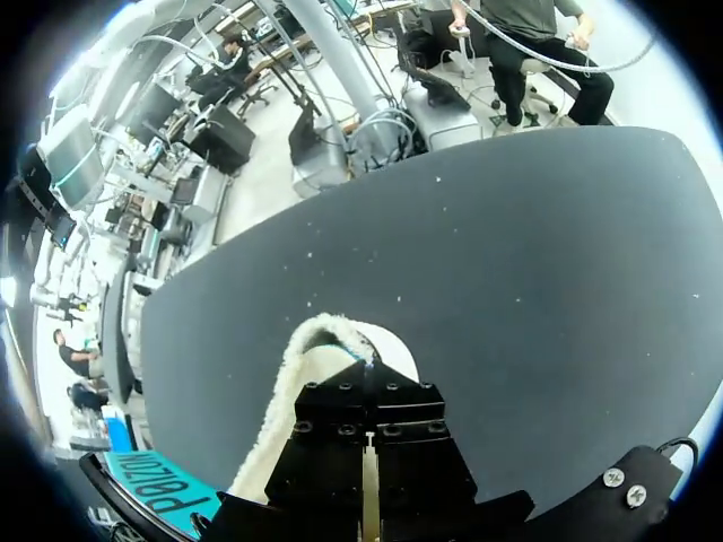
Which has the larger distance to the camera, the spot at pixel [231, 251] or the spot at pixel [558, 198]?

That's the spot at pixel [231, 251].

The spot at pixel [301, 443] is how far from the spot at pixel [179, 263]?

2263 millimetres or so.

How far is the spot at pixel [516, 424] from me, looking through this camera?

The camera is 111 millimetres from the spot at pixel [516, 424].

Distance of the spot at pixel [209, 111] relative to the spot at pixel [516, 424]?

Straight line: 2306 millimetres.

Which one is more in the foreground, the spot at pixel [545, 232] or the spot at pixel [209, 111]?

Going with the spot at pixel [545, 232].

